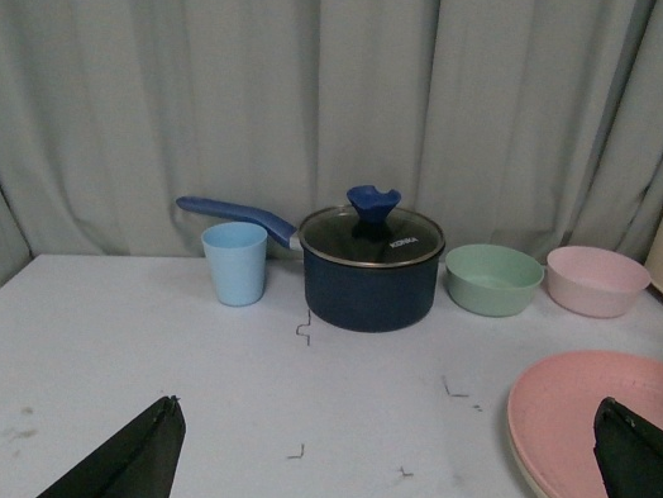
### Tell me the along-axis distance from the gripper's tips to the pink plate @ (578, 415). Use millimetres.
Along the gripper's pointing direction, the pink plate @ (578, 415) lies ahead of the fingertips by 259 millimeters.

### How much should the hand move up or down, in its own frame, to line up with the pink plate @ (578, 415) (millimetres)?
For the arm to point straight at the pink plate @ (578, 415), its up/down shift in the end effector's frame is 249 millimeters down.

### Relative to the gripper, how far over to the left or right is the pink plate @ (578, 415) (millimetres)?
To be in line with the pink plate @ (578, 415), the fingertips should slide 213 millimeters right.

